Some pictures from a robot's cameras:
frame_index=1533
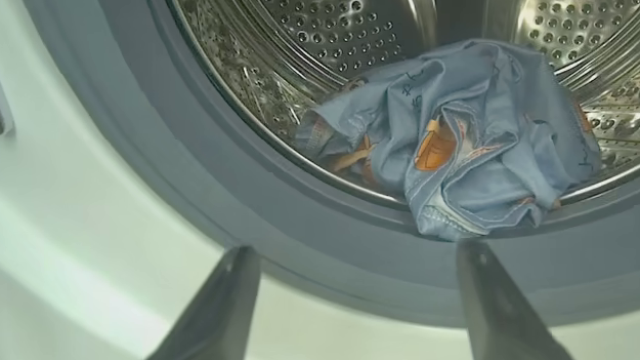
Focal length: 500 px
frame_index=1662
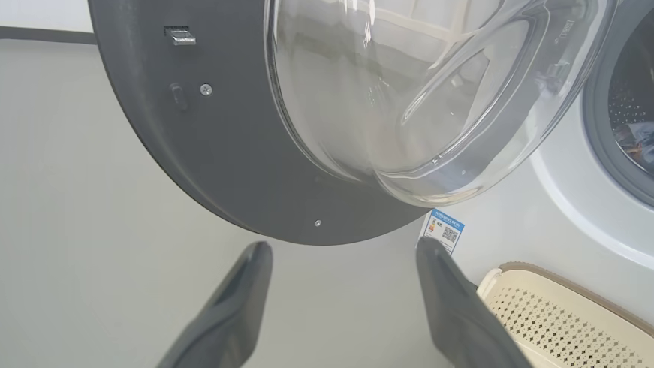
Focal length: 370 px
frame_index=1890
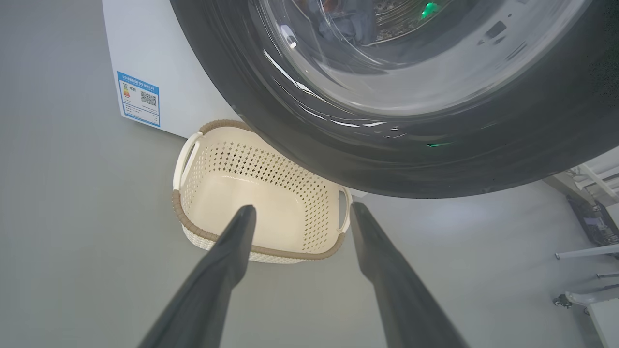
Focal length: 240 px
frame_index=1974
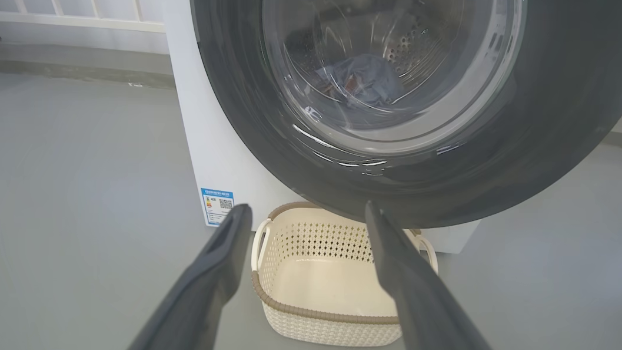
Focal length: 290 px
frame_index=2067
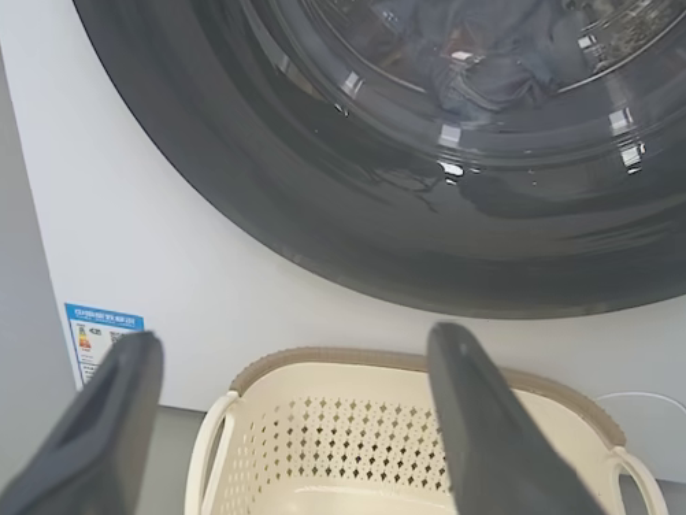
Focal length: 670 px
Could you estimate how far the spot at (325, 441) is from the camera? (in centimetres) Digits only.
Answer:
54.1
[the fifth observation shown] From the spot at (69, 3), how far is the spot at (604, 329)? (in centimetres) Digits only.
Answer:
40.5
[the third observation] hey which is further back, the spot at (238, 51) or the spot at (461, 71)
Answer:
spot at (461, 71)
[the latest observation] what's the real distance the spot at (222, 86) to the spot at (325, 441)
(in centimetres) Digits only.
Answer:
30.9
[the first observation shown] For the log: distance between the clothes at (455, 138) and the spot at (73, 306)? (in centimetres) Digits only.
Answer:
20.3
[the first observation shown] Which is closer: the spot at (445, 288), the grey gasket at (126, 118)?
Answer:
grey gasket at (126, 118)
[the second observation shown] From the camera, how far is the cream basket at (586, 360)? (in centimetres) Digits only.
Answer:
52.3
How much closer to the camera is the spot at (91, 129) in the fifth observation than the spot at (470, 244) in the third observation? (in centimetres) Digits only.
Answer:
36.2
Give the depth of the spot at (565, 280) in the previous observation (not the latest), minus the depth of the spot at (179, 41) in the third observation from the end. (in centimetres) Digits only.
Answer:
29.2
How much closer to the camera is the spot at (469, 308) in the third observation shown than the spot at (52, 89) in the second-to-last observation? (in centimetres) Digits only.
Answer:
43.0
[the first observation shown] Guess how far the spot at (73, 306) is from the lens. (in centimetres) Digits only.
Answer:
23.1
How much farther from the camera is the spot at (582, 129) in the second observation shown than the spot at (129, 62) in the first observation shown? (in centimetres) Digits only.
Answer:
27.7
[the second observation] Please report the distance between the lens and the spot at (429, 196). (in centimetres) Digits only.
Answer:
27.1
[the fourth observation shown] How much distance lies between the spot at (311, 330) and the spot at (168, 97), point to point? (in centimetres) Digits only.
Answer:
98.9
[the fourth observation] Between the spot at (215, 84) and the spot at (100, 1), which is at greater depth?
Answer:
spot at (100, 1)
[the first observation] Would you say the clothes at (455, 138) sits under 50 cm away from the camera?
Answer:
Yes
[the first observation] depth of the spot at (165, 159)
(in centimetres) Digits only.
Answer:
19.2
